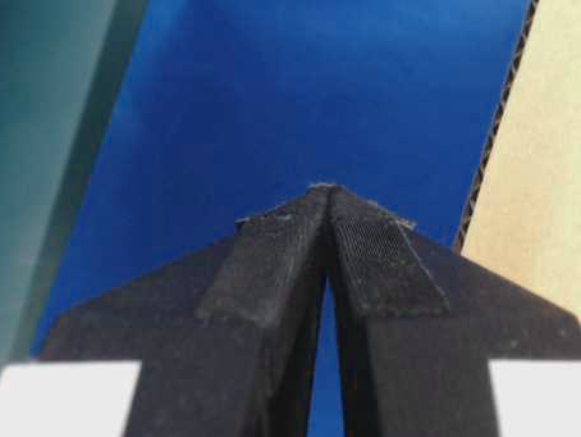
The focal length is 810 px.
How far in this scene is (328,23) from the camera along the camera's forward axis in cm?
31.2

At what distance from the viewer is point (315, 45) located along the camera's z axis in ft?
1.026

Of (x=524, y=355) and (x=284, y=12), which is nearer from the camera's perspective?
(x=524, y=355)

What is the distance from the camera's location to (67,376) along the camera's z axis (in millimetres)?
73

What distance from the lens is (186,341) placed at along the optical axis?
77 millimetres

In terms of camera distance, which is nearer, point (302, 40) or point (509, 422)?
point (509, 422)

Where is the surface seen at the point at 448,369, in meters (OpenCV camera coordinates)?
(0.014, 0.014, 0.073)

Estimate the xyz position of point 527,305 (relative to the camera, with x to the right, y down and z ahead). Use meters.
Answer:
(0.024, 0.009, 0.084)

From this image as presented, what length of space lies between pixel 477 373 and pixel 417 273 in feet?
0.085

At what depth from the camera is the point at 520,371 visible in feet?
0.237

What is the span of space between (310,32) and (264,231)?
0.684ft

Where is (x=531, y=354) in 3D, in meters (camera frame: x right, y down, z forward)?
(0.022, 0.012, 0.074)

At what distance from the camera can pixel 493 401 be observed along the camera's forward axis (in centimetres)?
6.9

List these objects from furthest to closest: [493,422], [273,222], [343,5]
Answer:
[343,5]
[273,222]
[493,422]

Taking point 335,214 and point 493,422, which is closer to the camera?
point 493,422

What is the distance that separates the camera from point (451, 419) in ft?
0.222

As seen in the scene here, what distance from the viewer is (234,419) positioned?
6.7 cm

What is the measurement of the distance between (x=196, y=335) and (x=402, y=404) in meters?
0.021

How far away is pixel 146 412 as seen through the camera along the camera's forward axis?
0.069 metres

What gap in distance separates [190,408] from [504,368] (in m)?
0.028

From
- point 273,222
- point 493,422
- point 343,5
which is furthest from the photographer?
point 343,5

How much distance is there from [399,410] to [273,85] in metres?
0.255

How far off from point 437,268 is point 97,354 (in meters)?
0.043
